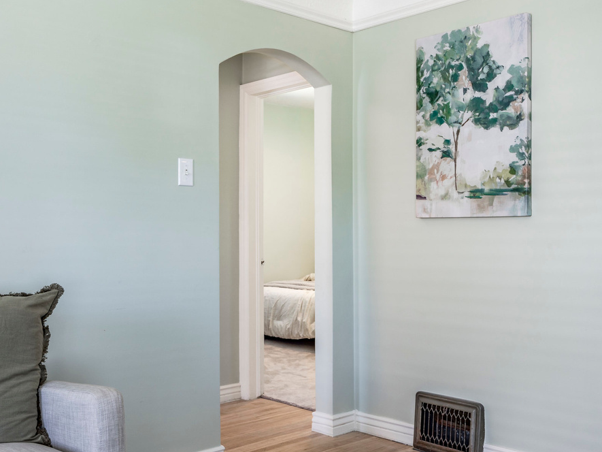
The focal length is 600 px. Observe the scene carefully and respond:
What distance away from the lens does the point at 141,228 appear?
97.3 inches

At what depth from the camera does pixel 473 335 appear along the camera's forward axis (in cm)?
287

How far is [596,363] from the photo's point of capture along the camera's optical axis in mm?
2510

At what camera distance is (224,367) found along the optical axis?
12.7ft

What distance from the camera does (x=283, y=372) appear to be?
15.1ft

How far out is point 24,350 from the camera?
68.8 inches

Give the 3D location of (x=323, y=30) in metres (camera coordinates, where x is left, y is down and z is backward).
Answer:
(-0.12, -1.05, -3.21)

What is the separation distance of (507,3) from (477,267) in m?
1.23

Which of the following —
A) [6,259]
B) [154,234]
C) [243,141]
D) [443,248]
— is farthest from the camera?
[243,141]

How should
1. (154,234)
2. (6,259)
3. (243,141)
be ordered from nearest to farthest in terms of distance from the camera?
(6,259), (154,234), (243,141)

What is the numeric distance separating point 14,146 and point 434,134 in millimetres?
1905

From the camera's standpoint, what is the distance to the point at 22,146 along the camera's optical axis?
2141 millimetres

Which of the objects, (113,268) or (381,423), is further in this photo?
(381,423)

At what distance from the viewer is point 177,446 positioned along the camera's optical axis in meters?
2.58

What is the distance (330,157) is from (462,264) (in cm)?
90

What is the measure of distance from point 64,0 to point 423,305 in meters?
2.14

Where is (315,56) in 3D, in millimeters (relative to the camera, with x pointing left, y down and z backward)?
(-75, -897, -3165)

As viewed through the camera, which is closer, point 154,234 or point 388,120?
point 154,234

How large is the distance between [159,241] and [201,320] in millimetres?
412

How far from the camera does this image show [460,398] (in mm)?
2922

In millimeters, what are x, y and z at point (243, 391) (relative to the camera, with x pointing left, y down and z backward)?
(377, 1093, -3934)

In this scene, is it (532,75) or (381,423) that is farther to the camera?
(381,423)

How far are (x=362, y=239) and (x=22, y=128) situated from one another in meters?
1.84
